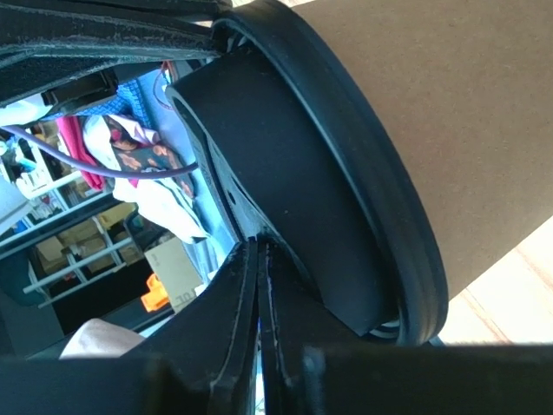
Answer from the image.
[request] Pixel x=499, y=2 to the lid at x=330, y=166, how far? Use a full sentence.
[reply] The distance from pixel x=499, y=2 to the lid at x=330, y=166 is 57 millimetres.
[request] Of pixel x=527, y=332 and pixel x=347, y=247, which is a longer way from the camera? Use a full sentence.
[reply] Of pixel x=527, y=332 and pixel x=347, y=247, the more distant from the viewpoint is pixel x=527, y=332.
[request] Determine the distance from pixel x=527, y=332 to pixel x=415, y=181. Tell me briefly.
[reply] The straight-line distance between pixel x=527, y=332 and pixel x=415, y=181 is 176 millimetres.
[request] Let me know the depth of the lid at x=330, y=166. Use a full sentence.
[reply] In this image, the depth of the lid at x=330, y=166 is roughly 104 millimetres.
[request] what depth is pixel x=415, y=181 at
Tell me briefly.
[reply] The distance between the lens and pixel x=415, y=181 is 105 millimetres.
[request] how far away is pixel x=259, y=286 from the camera in this shot
Tell me briefly.
[reply] The picture puts pixel x=259, y=286 at a depth of 114 millimetres.
[request] I'm checking: pixel x=260, y=220 further than 50 millimetres from the camera?
[reply] Yes.
[request] please estimate depth for pixel x=333, y=69
Tell me briefly.
[reply] In camera coordinates, pixel x=333, y=69 has a depth of 102 millimetres.
